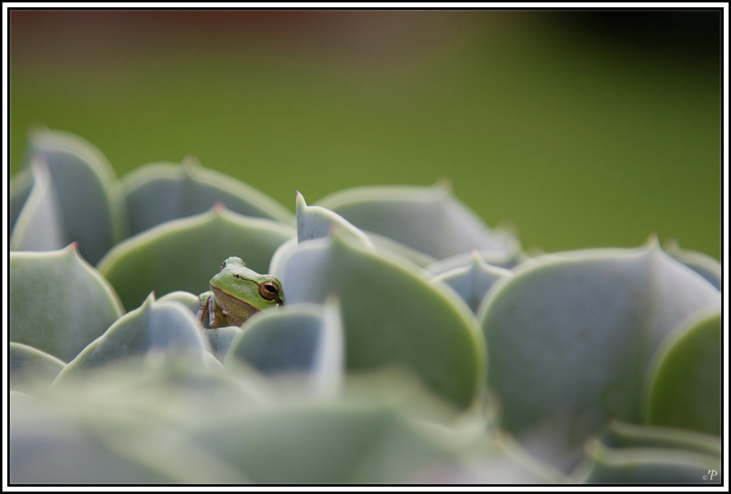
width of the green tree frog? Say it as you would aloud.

Two centimetres

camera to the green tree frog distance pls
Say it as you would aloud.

Twenty-two centimetres

